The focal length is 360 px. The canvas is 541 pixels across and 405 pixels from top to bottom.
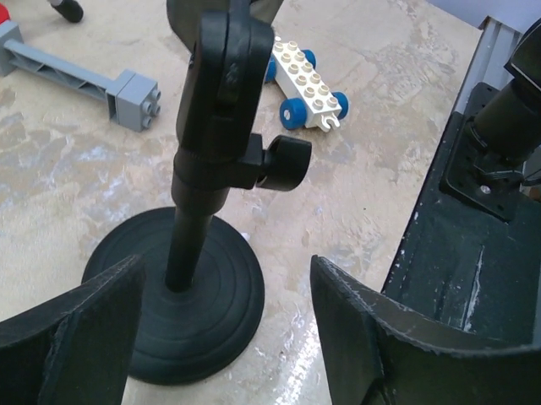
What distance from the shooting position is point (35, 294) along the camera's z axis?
0.210 metres

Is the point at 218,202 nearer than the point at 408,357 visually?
No

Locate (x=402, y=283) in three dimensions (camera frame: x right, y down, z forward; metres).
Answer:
(0.100, 0.062, 0.283)

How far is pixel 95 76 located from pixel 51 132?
0.056 m

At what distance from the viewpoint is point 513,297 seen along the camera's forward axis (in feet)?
0.973

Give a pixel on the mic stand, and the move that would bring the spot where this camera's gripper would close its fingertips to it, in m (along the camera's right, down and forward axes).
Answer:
[208, 186], offset (-0.003, -0.031, -0.028)

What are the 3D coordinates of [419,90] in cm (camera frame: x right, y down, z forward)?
(17.4, -13.1, 43.6)

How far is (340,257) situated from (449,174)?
149mm

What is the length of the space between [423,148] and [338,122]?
9.2cm

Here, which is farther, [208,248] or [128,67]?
[128,67]

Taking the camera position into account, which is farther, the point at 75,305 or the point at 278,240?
the point at 278,240

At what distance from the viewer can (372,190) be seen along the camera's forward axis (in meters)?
0.330

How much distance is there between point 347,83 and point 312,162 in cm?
13.2

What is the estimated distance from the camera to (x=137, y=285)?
0.134m

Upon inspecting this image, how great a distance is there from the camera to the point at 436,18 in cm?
55.2

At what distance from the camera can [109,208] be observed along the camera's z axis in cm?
25.2

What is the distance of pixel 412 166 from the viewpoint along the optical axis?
0.361m

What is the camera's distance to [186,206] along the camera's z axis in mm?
131
